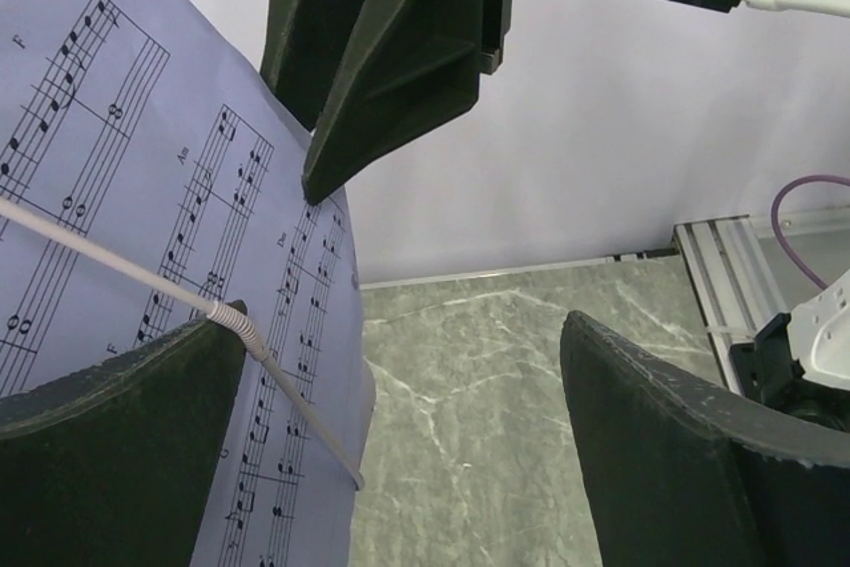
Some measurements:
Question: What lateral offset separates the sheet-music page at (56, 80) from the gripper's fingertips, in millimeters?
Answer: 78mm to the left

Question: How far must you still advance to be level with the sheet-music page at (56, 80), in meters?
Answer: 0.030m

